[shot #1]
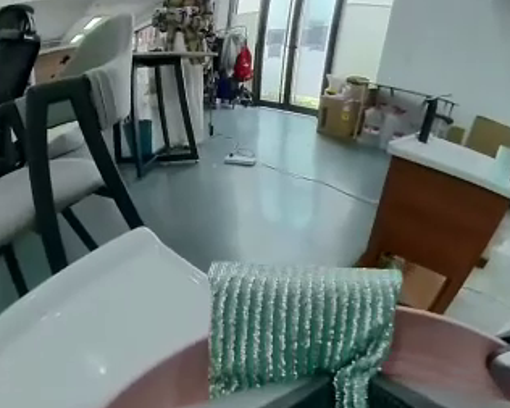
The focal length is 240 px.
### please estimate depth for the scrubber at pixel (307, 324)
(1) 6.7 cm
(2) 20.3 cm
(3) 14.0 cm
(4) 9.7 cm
4

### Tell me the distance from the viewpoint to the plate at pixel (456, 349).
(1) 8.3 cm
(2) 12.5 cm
1

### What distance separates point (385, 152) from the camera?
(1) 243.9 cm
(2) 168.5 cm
1

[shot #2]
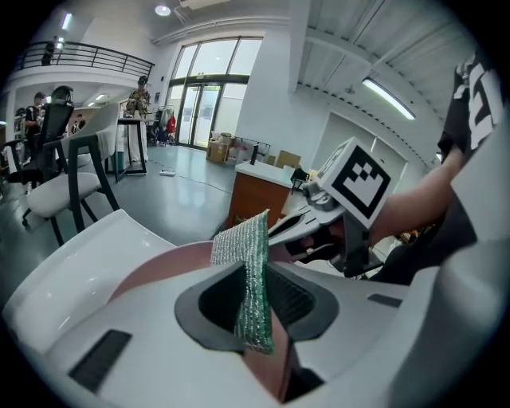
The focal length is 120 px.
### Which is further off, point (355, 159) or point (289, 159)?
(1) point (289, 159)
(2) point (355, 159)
1

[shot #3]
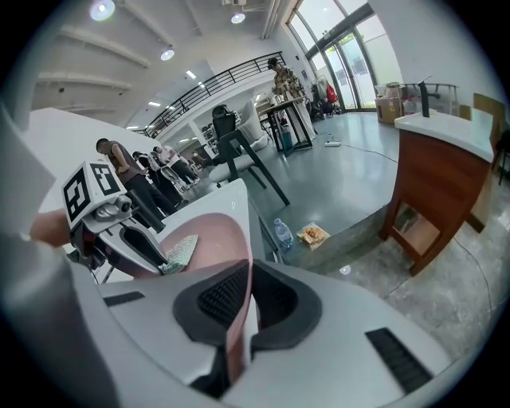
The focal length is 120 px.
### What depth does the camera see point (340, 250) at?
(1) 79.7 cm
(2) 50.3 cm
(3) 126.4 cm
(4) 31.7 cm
2

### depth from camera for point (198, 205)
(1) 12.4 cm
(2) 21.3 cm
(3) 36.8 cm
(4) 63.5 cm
3

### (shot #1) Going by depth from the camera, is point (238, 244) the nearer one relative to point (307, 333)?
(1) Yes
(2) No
2

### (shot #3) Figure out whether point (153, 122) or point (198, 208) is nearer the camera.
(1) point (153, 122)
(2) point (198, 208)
2

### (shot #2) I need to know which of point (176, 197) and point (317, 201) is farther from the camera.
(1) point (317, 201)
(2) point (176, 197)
2

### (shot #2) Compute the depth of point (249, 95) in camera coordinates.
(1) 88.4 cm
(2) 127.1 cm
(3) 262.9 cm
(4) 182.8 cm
3

